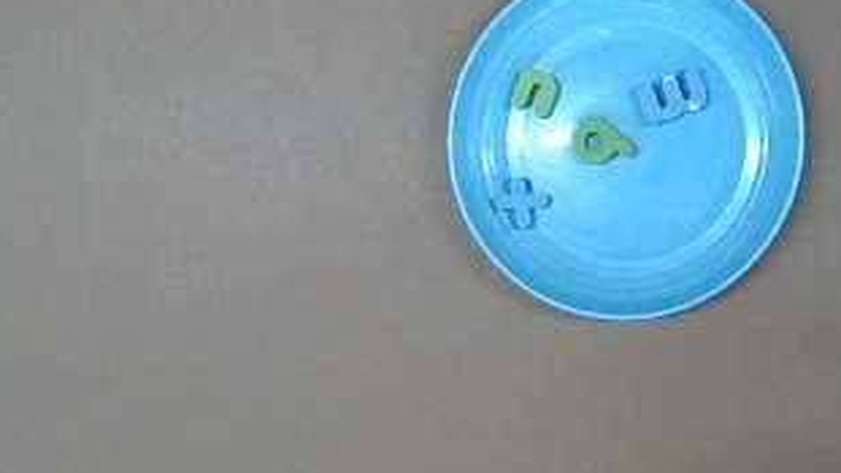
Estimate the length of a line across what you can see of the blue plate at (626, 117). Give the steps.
Real size ≈ 19.9 cm
Edges: (450, 139), (804, 139)
Size in pixels = 804 - 450 = 354 px
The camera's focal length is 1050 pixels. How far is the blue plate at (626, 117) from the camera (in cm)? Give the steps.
Distance = focal length × real size / size in pixels = 1050 × 19.9 / 354 = 59.0 cm
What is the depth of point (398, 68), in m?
0.613
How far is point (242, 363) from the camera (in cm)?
64.9
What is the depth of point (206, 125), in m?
0.628
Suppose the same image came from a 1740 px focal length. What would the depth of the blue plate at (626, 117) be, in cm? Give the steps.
Distance = focal length × real size / size in pixels = 1740 × 19.9 / 354 = 97.8 cm
